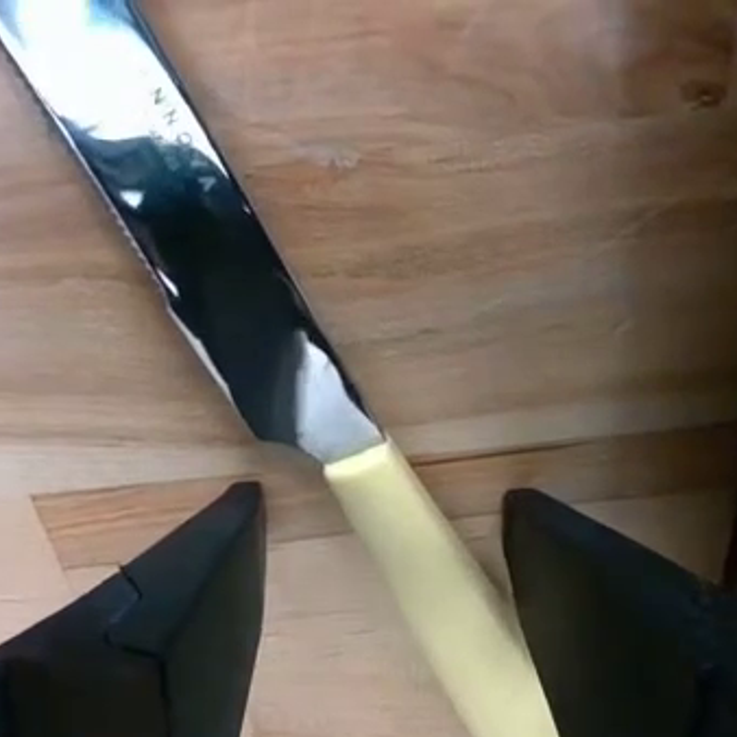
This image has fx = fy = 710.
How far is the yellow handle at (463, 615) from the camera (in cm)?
11.7
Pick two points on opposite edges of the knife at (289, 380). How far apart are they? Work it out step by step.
True span ≈ 1.5 cm
Endpoints: (239, 412), (334, 353)
Apparent span = √((334 - 239)² + (412 - 353)²) = 112 px
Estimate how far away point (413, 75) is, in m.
0.074
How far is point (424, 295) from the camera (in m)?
0.088
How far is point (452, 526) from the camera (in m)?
0.108
